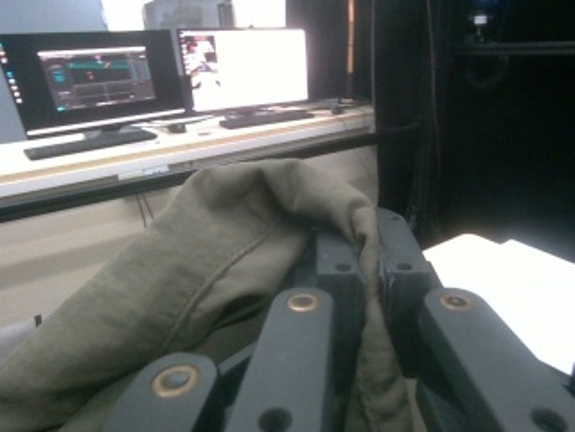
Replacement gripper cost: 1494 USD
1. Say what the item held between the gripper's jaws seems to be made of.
It seems to be made of woven fabric.
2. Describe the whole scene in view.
A dark gripper with several jointed links is holding a piece of olive-green fabric in the foreground. Behind it, two monitors and keyboards sit on a long light-topped desk. The right side of the background is mostly very dark, with a bright white surface below it.
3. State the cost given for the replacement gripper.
1494 USD
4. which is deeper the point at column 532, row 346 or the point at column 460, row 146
The point at column 460, row 146.
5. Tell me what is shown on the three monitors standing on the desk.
There are only two monitors on the desk, one showing a dark window with a graph-like display and the other a mostly white screen.
